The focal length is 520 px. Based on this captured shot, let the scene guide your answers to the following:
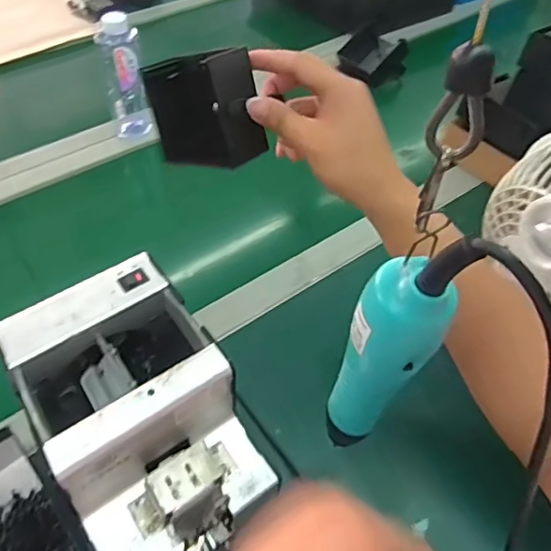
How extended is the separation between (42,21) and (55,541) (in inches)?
39.06

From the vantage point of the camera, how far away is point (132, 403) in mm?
331

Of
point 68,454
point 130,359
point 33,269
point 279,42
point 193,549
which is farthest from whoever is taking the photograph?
point 279,42

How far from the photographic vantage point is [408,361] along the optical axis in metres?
0.262

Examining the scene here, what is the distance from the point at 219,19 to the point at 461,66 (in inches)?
50.42

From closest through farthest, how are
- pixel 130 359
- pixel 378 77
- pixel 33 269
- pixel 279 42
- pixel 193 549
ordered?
pixel 193 549 → pixel 130 359 → pixel 33 269 → pixel 378 77 → pixel 279 42

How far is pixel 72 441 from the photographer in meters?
0.315

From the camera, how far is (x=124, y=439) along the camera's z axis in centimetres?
32.4

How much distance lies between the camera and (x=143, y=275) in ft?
1.284

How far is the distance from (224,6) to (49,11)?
44.8 centimetres

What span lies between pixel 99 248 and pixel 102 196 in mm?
87

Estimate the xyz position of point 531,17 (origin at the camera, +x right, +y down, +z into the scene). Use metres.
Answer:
(0.626, -0.640, 1.291)

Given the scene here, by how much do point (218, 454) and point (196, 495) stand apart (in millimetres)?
41

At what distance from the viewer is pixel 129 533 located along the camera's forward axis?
34.9 cm

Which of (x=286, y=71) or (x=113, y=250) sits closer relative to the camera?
(x=286, y=71)

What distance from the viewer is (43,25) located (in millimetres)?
995

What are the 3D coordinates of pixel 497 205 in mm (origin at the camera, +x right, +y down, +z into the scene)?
(192, -64, 476)

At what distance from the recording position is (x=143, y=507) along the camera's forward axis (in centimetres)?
35.8

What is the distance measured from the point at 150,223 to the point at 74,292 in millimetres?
487

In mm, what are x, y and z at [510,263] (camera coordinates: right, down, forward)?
(78, -5, 188)

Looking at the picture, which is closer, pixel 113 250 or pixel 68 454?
pixel 68 454

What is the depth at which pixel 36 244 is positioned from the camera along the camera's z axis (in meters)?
0.771

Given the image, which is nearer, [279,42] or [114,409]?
[114,409]
